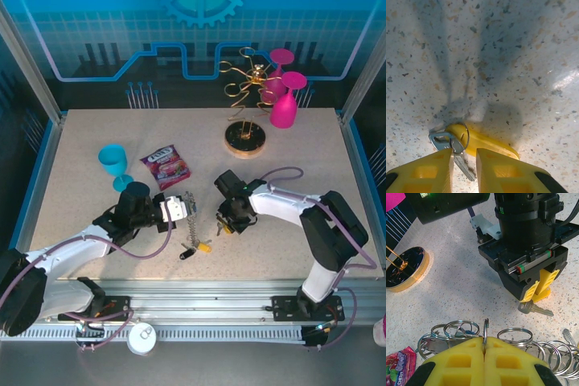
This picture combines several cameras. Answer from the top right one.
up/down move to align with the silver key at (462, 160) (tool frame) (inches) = down: 0.6
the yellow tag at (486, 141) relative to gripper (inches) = right: 0.5; up: 0.2; forward: 0.2
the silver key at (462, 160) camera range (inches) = 4.4
